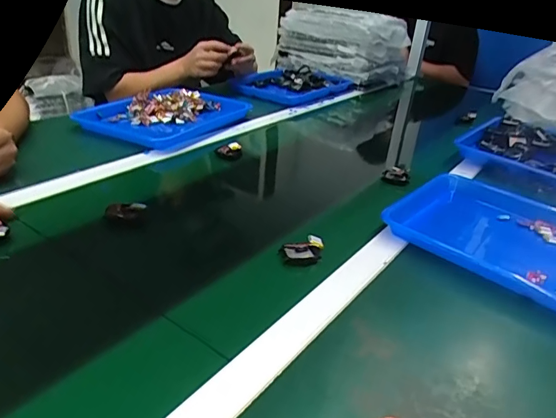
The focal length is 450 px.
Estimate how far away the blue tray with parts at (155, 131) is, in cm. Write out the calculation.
Edge pixels: (74, 122), (252, 106)
Physical size ≈ 38.2 cm
Size in the image = √((252 − 74)² + (122 − 106)²) = 179 px
Distance = focal length × physical size ÷ size in the image = 450 × 38.2 ÷ 179 = 96.0 cm
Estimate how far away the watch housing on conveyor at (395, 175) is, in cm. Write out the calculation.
Edge pixels: (382, 173), (409, 179)
Physical size ≈ 5.1 cm
Size in the image = √((409 − 382)² + (179 − 173)²) = 28 px
Distance = focal length × physical size ÷ size in the image = 450 × 5.1 ÷ 28 = 82.0 cm
